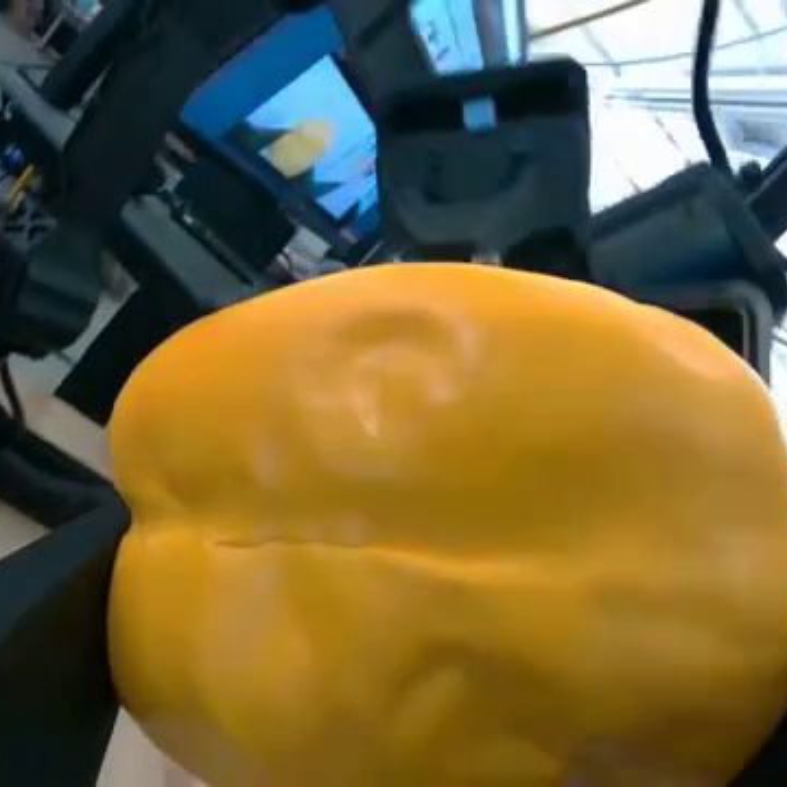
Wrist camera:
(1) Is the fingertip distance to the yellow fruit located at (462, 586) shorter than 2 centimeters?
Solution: Nope
